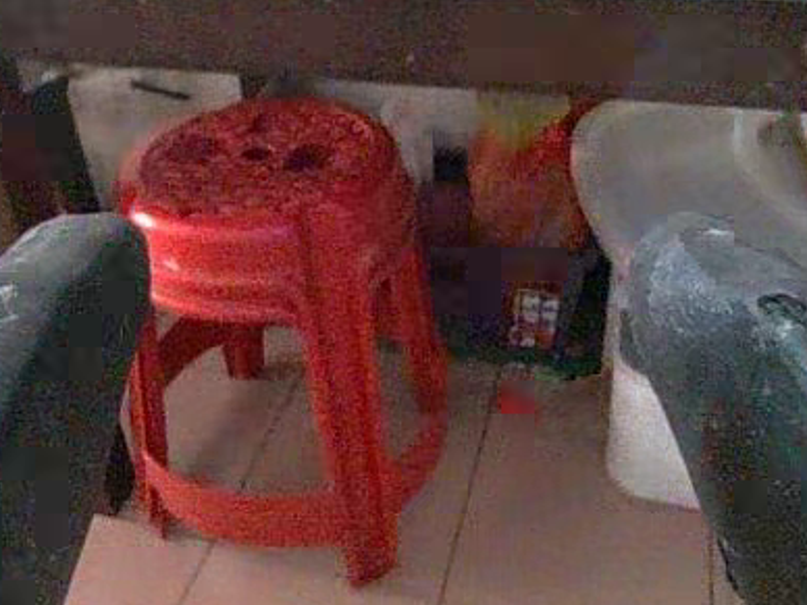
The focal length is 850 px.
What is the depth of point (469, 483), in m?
1.061
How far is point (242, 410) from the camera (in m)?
1.173
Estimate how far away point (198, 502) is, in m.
0.910
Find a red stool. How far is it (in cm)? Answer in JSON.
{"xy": [271, 277], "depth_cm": 75.5}
